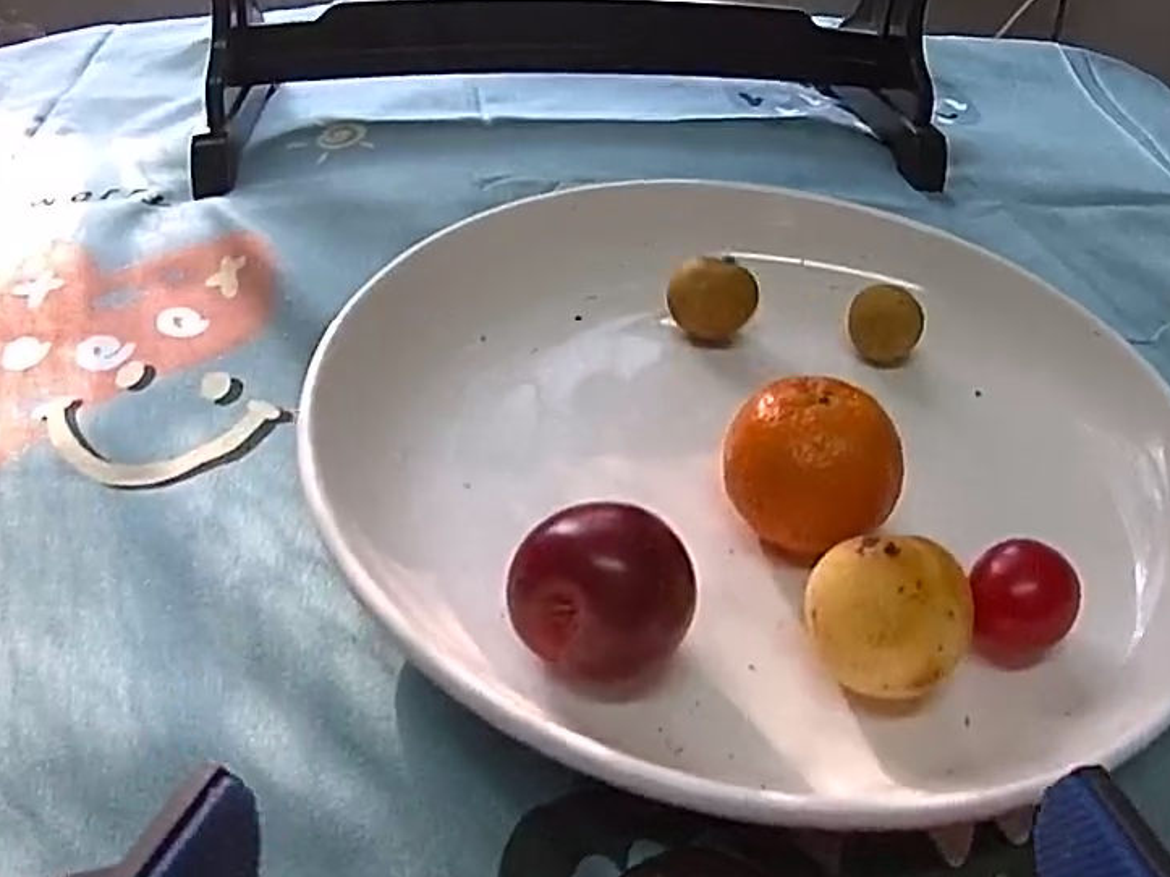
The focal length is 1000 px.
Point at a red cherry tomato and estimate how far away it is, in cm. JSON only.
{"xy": [1026, 604], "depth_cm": 22.3}
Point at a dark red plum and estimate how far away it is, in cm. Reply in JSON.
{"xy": [601, 593], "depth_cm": 20.0}
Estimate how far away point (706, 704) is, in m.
0.22
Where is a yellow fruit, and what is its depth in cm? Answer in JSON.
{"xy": [889, 617], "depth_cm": 20.4}
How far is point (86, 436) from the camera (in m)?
0.27
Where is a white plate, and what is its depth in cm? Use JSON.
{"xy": [1164, 455], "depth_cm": 27.5}
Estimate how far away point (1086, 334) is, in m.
0.31
